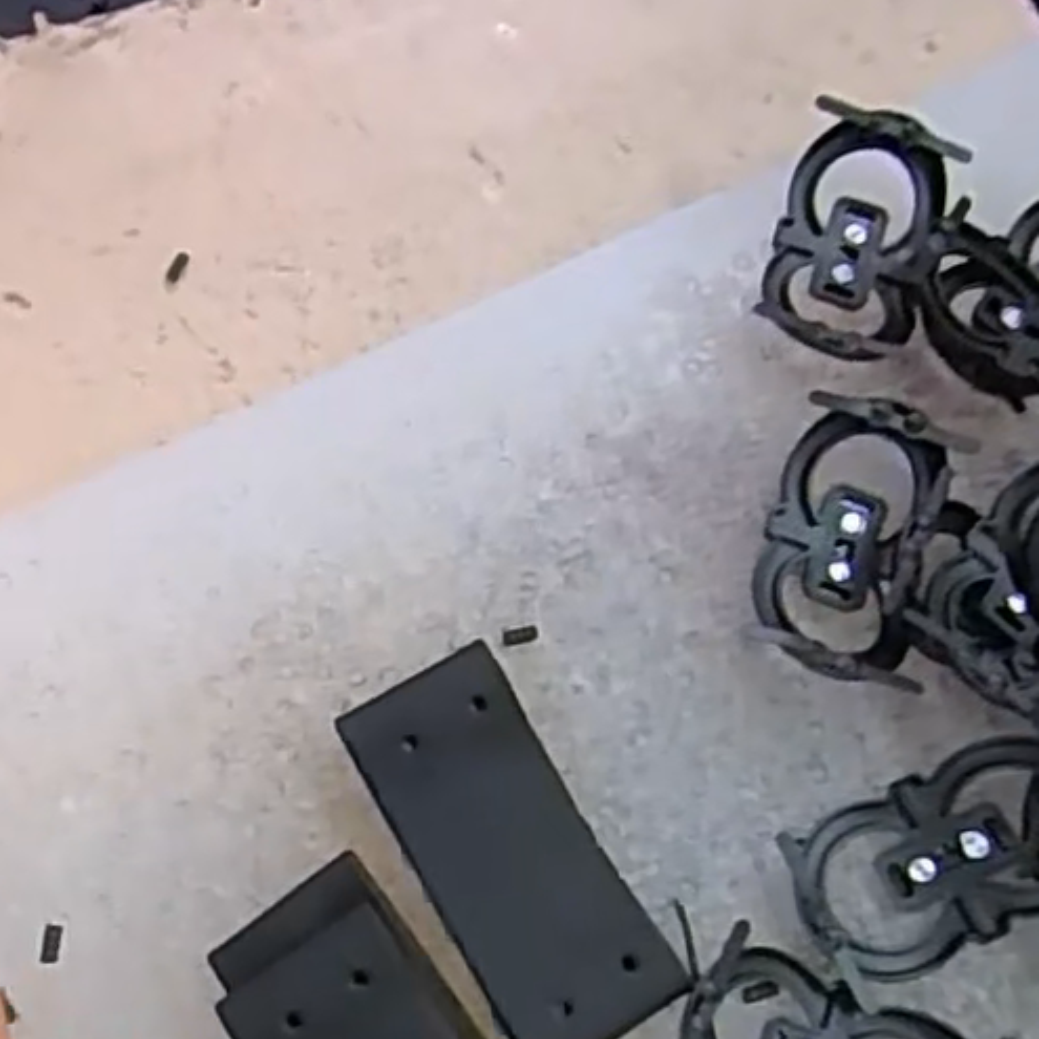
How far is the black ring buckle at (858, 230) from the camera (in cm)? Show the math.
Endpoints: (901, 112), (826, 355)
Physical size ≈ 4.5 cm
Size in pixels = √((901 − 826)² + (355 − 112)²) = 254 px
Focal length ≈ 1310 px
Distance = focal length × physical size / size in pixels = 1310 × 4.5 / 254 = 23.2 cm
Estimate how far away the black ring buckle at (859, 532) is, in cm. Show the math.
Endpoints: (904, 404), (816, 674)
Physical size ≈ 4.7 cm
Size in pixels = √((904 − 816)² + (674 − 404)²) = 284 px
Distance = focal length × physical size / size in pixels = 1310 × 4.7 / 284 = 21.7 cm
